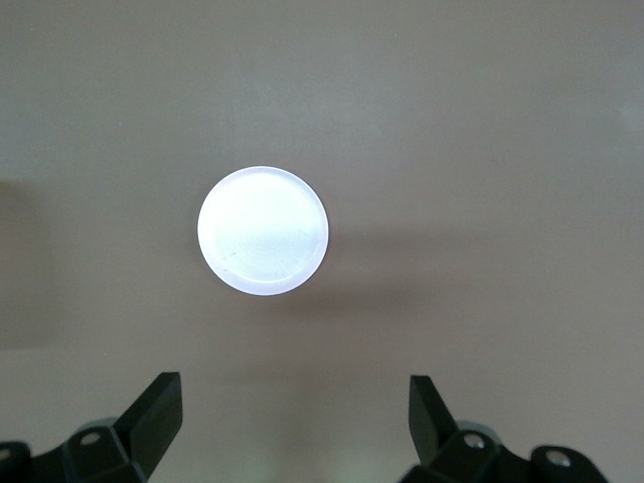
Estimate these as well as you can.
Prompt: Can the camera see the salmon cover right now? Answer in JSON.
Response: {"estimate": false}

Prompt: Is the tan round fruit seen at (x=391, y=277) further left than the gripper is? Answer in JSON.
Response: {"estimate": null}

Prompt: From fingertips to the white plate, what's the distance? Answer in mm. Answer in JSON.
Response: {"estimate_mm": 409}

